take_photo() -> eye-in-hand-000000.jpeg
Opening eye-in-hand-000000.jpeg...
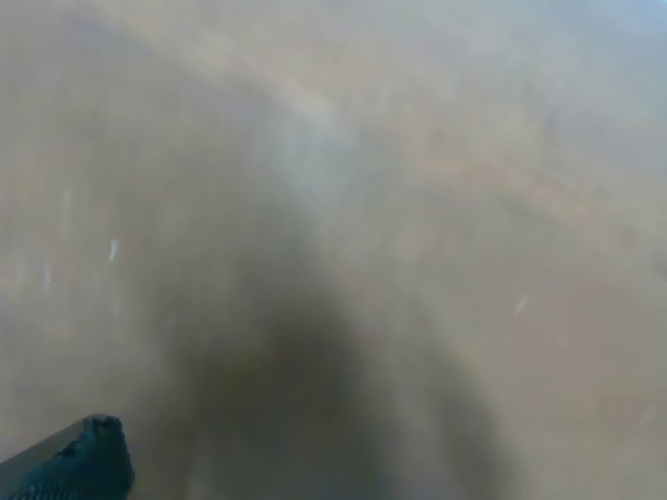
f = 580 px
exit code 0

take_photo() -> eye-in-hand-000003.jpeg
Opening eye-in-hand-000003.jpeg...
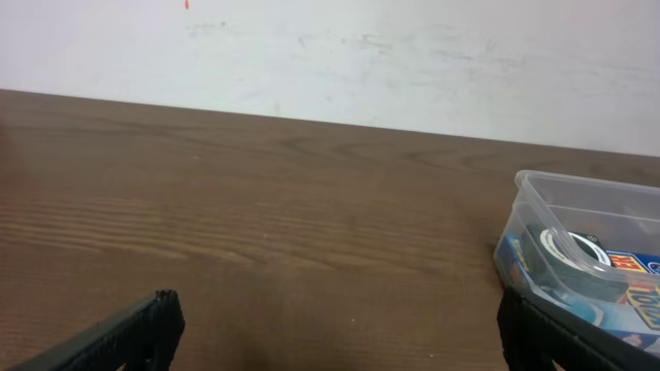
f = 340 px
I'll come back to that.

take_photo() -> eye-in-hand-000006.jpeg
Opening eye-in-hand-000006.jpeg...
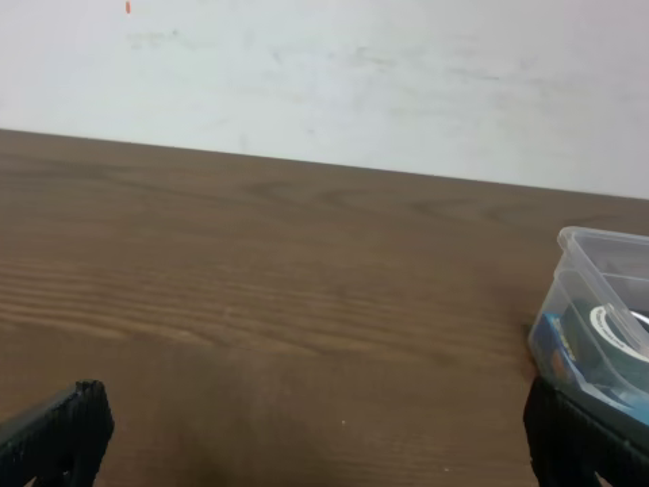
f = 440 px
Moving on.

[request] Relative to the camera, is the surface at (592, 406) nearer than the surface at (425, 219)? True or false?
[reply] true
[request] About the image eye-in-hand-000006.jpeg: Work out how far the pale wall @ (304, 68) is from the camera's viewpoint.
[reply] 53.9 centimetres
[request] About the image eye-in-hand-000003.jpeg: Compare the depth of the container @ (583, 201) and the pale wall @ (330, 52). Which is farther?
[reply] the pale wall
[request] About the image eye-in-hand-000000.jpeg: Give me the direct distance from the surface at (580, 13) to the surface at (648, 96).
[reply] 8.9 centimetres
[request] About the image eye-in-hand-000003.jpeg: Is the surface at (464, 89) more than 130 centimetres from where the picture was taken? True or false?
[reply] false
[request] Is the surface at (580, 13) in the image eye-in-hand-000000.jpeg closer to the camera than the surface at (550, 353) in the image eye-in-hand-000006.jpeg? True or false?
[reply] false
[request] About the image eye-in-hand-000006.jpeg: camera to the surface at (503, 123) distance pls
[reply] 58.3 centimetres
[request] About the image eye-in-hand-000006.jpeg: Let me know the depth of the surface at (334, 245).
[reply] 44.2 centimetres
